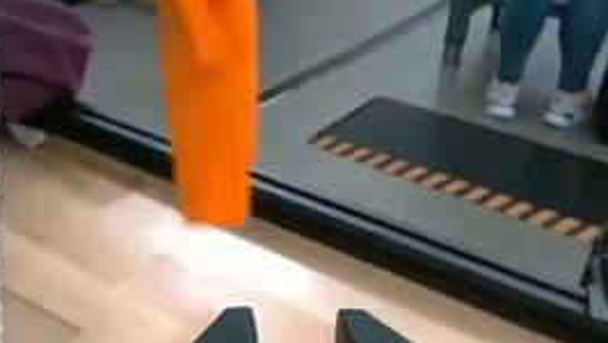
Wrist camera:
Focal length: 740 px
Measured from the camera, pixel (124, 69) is 2.76 metres away.
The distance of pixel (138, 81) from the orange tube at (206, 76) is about 2.48 metres.
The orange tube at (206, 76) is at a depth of 0.29 metres.
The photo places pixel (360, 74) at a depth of 2.90 metres.
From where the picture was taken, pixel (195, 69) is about 0.29 metres away.
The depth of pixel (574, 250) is 1.93 metres.
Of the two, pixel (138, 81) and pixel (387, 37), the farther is pixel (387, 37).
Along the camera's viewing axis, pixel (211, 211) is 0.29 metres out.
